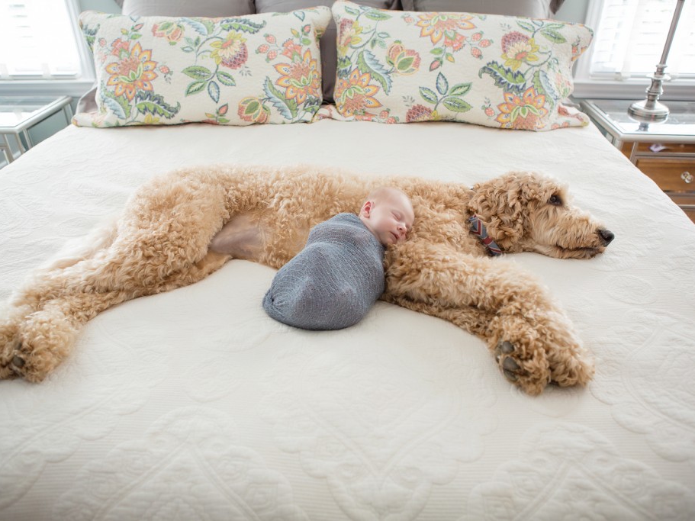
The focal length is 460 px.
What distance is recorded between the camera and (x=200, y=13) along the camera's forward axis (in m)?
2.30

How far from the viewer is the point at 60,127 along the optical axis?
2.98 metres

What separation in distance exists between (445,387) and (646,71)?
111 inches

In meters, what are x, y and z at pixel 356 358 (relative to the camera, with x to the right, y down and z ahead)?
(0.02, 0.21, 0.96)

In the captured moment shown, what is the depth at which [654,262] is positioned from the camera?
4.21ft

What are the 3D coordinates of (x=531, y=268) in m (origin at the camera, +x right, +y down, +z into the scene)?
(0.52, 0.02, 1.31)

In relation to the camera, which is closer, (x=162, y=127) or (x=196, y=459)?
(x=196, y=459)

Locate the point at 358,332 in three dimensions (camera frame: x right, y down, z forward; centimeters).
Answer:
(3, 17, 106)

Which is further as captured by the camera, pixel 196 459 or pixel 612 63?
pixel 612 63

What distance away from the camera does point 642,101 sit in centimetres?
263

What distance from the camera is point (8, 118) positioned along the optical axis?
8.16 ft

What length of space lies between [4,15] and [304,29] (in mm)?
2007

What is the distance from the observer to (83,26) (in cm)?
217

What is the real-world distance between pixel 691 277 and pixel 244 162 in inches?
58.6

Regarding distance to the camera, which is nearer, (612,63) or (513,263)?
(513,263)

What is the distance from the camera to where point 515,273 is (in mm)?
1148

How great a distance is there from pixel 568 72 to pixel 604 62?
864 millimetres

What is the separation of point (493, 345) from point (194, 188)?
3.08 ft

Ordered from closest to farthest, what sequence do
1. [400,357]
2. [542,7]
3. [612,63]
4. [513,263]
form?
[400,357] → [513,263] → [542,7] → [612,63]

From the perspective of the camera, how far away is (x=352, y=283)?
1.08 m

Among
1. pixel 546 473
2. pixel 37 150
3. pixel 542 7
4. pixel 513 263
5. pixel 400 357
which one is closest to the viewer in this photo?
pixel 546 473

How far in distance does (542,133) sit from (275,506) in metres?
1.94

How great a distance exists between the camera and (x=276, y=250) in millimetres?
1339
